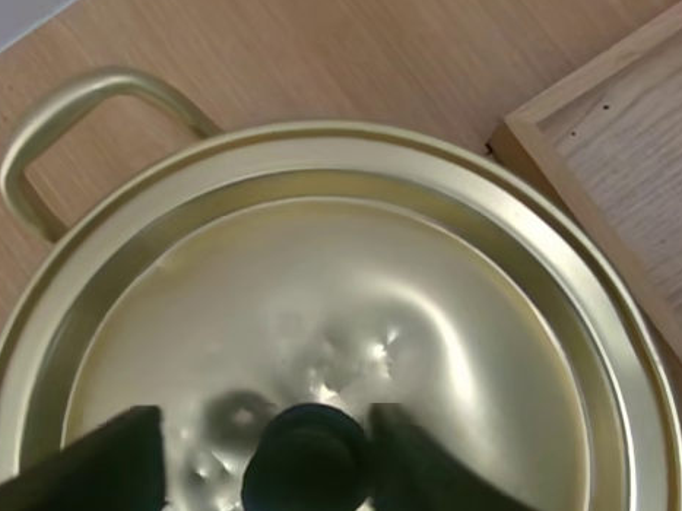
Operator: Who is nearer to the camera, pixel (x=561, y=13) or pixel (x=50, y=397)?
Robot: Pixel (x=50, y=397).
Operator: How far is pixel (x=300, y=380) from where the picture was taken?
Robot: Approx. 5 inches.
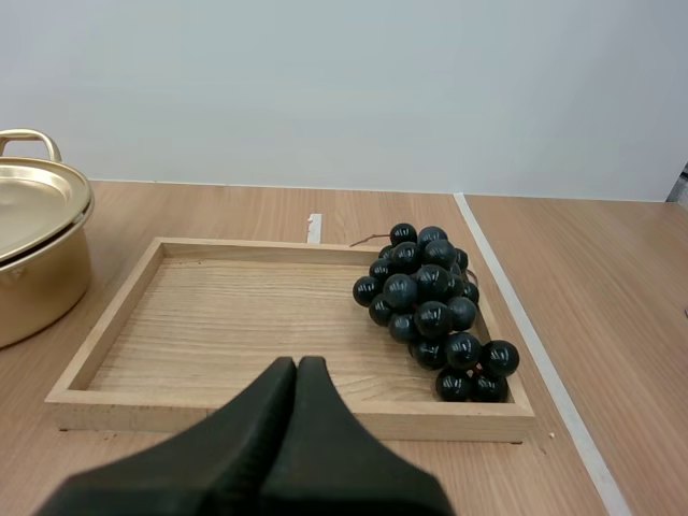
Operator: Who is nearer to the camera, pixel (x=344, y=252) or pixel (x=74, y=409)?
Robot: Pixel (x=74, y=409).
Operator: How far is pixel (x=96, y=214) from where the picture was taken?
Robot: Approx. 16 inches.
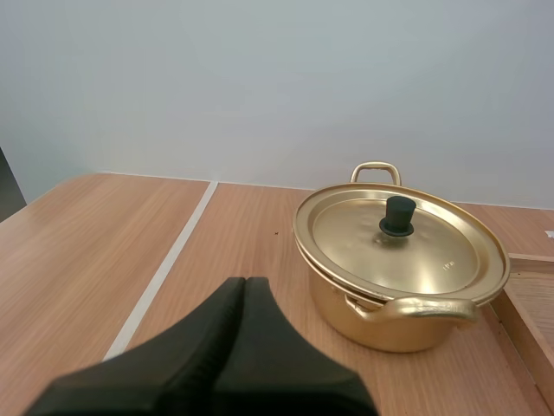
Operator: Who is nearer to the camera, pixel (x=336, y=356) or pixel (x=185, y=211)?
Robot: Pixel (x=336, y=356).
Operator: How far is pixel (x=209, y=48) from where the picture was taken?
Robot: Approx. 16 inches.
